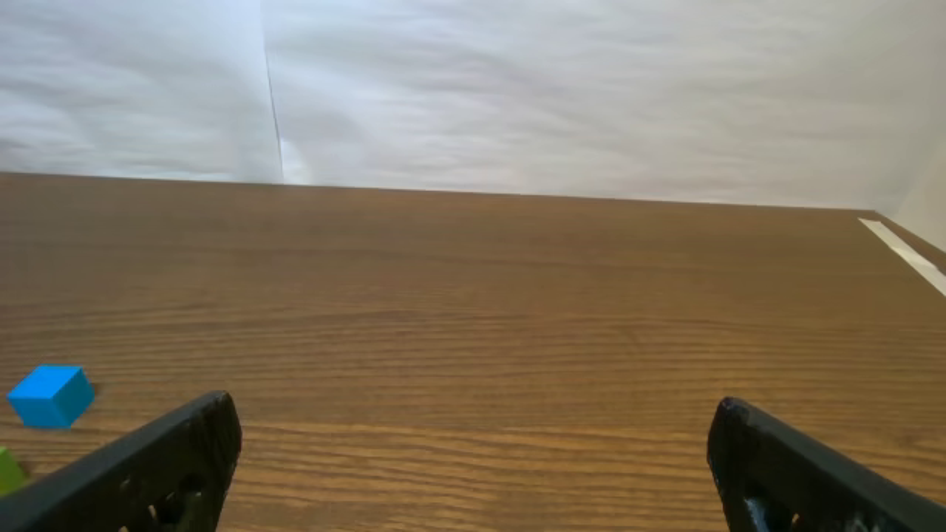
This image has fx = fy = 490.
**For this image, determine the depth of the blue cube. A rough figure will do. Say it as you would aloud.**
Twenty-nine centimetres.

